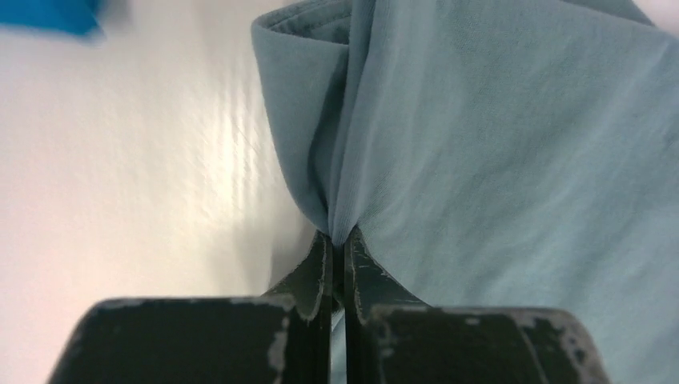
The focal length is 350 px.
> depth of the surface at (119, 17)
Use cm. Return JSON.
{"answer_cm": 12.9}
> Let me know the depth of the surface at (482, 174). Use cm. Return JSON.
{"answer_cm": 16.3}
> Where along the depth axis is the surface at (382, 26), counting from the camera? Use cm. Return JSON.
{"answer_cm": 12.6}
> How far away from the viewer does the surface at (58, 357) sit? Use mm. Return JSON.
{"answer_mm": 188}
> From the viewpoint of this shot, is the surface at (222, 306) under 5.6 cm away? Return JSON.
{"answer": true}
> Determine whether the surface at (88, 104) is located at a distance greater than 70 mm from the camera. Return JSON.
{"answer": true}
